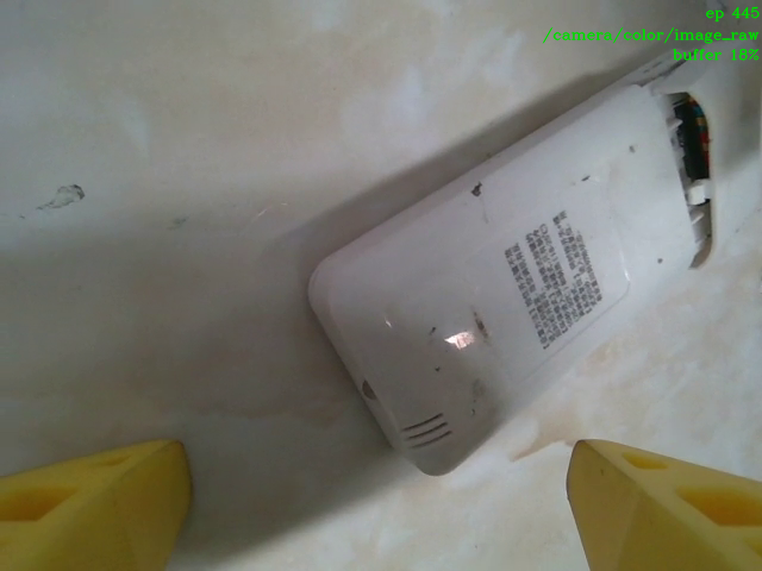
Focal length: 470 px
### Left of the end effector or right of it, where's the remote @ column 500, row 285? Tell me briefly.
Right.

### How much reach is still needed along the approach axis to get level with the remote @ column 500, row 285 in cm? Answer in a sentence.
It's 1.9 cm.

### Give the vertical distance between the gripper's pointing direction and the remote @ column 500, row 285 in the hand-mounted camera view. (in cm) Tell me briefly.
Estimate: 3.0 cm up.

